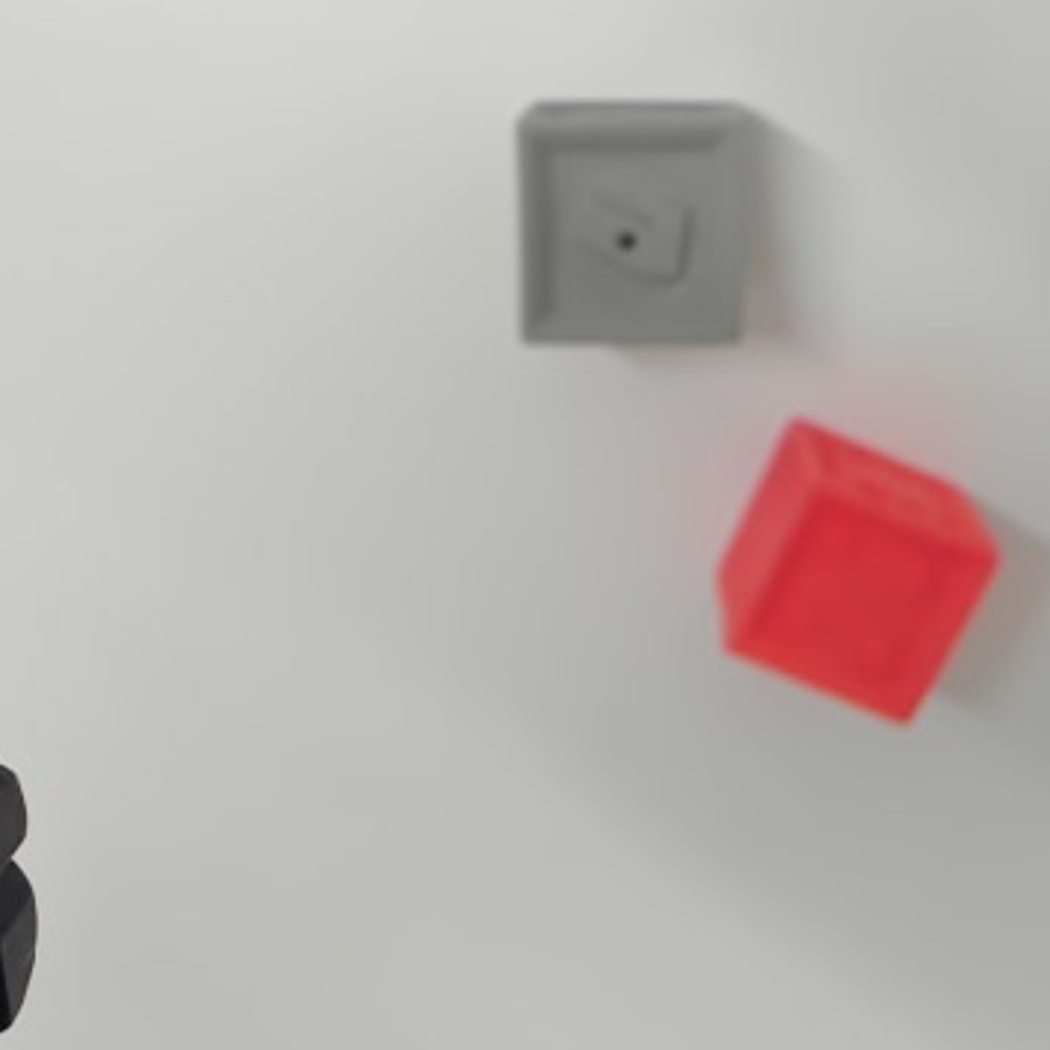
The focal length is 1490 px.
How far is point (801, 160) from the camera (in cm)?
40.7
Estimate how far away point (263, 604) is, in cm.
44.1
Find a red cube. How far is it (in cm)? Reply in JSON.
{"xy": [854, 575], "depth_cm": 38.2}
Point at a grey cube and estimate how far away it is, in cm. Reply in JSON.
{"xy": [633, 186], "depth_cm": 35.6}
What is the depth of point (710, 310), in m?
0.365
